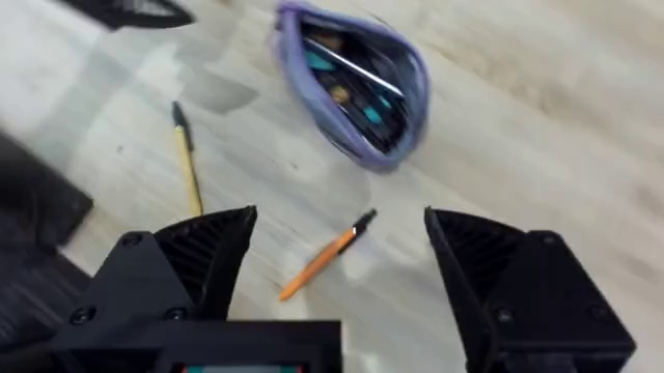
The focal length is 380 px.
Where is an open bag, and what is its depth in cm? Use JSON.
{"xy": [353, 88], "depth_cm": 43.9}
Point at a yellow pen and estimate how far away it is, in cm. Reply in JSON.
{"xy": [187, 155], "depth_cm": 45.5}
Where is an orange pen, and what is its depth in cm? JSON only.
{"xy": [327, 254], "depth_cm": 42.6}
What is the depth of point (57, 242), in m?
0.447
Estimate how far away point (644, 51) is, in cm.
44.3
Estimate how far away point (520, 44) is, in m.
0.454
